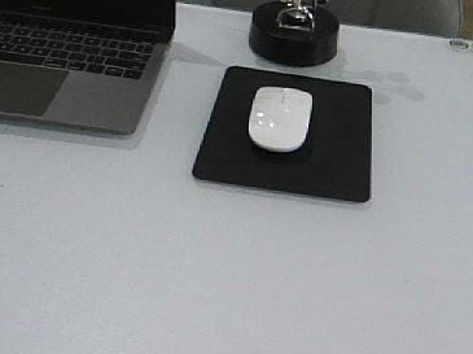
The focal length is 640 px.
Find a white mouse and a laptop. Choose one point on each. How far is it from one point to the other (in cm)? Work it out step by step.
White mouse: at (280, 117), depth ≈ 61.6 cm
Laptop: at (26, 51), depth ≈ 67.1 cm
Gap across the image ≈ 27.8 cm
Depth gap = 67.1 - 61.6 = 5.5 cm
Straight-line distance = √(gap across the image² + depth gap²) = √(27.8² + 5.5²) = 28.3 cm
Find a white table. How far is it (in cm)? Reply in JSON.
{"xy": [305, 298], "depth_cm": 48.6}
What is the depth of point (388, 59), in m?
0.769
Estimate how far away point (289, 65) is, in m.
0.732
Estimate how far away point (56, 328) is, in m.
0.442
